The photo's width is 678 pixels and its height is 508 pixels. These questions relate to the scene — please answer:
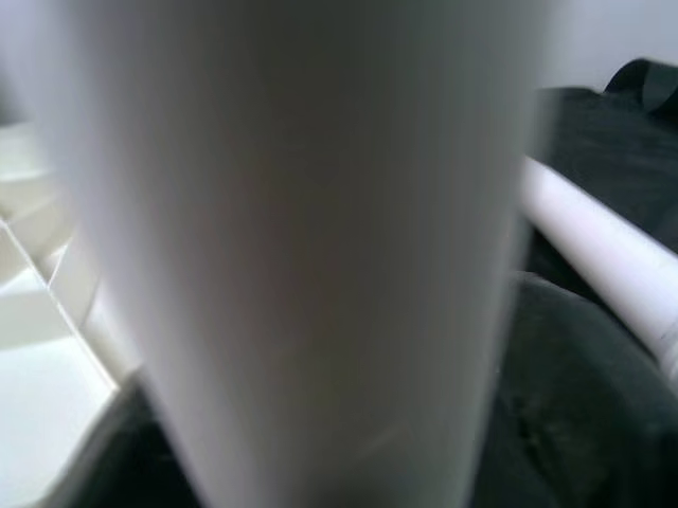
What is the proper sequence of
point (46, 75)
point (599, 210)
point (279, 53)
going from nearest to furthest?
point (279, 53), point (46, 75), point (599, 210)

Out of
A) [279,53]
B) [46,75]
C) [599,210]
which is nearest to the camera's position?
[279,53]

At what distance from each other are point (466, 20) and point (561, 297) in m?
0.043

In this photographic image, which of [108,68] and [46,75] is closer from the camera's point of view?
[108,68]

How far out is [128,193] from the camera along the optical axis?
0.196 ft

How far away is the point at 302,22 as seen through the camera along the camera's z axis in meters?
0.040

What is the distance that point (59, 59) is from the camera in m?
0.078

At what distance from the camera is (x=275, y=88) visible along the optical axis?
42mm

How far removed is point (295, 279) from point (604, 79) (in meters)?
0.619

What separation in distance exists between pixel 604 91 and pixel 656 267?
0.427 meters

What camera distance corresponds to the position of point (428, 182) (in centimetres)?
4.9

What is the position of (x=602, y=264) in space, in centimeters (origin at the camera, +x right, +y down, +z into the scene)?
(13.4, 0.9, 21.6)

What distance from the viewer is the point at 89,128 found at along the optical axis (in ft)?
0.229

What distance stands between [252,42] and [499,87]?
0.086 ft

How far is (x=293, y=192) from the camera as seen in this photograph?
0.048 meters

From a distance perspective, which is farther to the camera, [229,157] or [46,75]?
[46,75]

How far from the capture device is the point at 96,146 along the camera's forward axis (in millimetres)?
68

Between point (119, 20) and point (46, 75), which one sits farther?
point (46, 75)

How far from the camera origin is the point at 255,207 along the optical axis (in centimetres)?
4.9

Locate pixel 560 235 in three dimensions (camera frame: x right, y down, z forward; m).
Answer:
(0.129, -0.007, 0.247)

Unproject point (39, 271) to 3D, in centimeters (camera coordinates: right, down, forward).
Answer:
(-18.5, 1.5, 26.7)

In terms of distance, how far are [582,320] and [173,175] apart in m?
0.058
